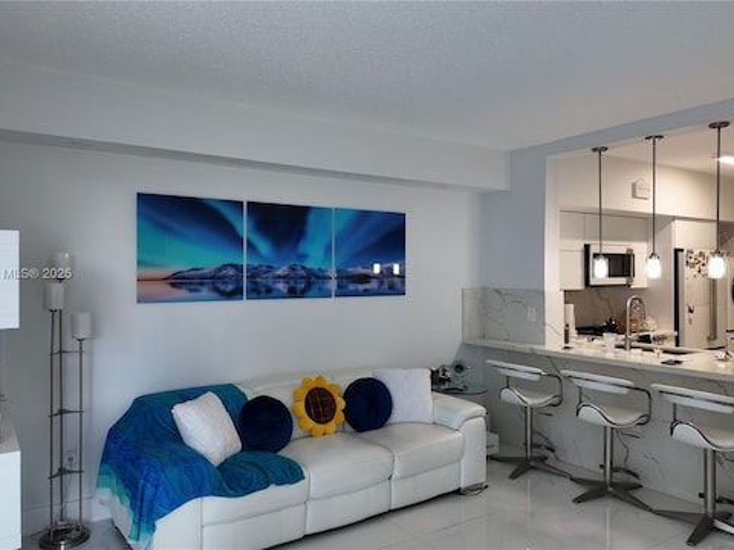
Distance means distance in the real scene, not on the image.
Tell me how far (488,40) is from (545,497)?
3.08m

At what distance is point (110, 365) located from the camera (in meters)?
3.72

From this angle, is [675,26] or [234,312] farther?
[234,312]

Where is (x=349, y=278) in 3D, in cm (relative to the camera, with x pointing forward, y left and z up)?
(480, 14, -3)

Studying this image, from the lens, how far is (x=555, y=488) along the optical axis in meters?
4.36

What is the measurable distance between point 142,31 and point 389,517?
312cm

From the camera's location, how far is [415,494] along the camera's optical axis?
12.9 feet

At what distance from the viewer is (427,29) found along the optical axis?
265 centimetres

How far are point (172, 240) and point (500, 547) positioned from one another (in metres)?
2.77

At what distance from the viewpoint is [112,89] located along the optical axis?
3445 millimetres

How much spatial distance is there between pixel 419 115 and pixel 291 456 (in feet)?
7.94

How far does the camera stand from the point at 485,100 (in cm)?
375

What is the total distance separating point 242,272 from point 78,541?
1.91 m

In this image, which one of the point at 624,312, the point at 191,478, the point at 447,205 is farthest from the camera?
the point at 624,312

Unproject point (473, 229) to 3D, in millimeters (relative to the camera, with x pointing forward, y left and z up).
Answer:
(5600, -999, 424)

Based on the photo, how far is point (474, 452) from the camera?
14.0ft

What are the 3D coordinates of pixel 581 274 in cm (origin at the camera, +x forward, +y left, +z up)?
(577, -208, 1)

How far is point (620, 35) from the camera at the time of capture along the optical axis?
2714mm

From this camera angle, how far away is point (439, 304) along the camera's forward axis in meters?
5.40

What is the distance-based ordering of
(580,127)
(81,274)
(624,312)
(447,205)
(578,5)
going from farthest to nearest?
(624,312), (447,205), (580,127), (81,274), (578,5)

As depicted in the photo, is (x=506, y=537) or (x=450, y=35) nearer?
(x=450, y=35)

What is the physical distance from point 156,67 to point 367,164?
1771 mm

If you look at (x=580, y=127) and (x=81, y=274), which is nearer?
(x=81, y=274)
